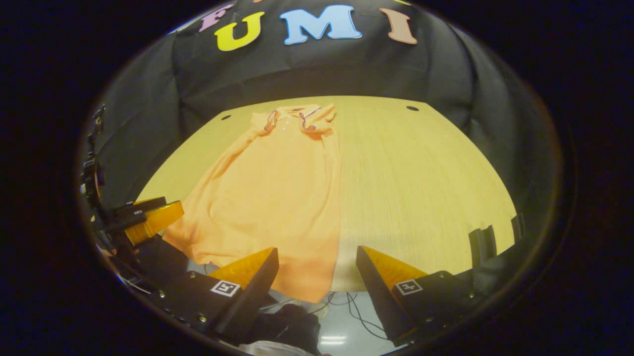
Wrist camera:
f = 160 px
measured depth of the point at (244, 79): 57.6 cm
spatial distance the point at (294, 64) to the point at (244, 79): 27.5 cm
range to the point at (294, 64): 51.9 cm
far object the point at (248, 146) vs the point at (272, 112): the point at (272, 112)
